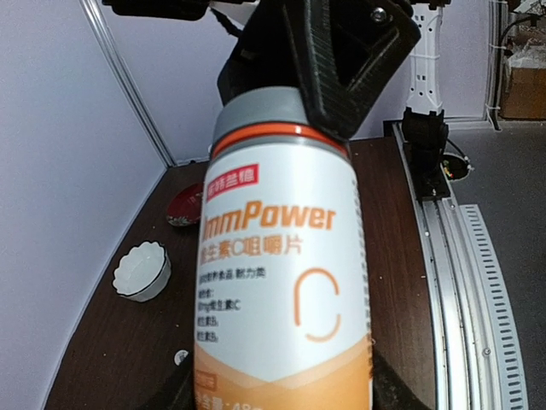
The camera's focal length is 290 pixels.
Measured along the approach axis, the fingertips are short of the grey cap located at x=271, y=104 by 25 mm.
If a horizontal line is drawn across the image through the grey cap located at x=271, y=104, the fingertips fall below it.
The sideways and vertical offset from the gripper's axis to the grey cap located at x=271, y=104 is 4 mm to the left and 83 mm up.
